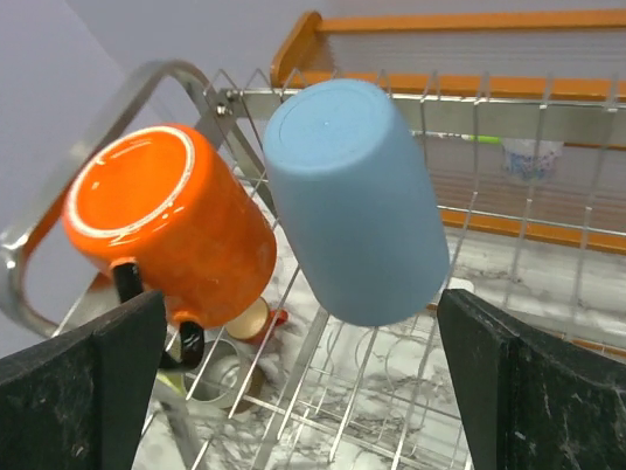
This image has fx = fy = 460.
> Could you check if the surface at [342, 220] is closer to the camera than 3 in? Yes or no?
No
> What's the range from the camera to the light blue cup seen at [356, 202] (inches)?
6.8
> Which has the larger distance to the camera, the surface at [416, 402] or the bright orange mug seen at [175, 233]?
surface at [416, 402]
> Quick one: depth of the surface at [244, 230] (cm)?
24.6
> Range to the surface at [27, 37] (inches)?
23.7
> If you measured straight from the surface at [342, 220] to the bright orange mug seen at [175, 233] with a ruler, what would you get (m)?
0.079
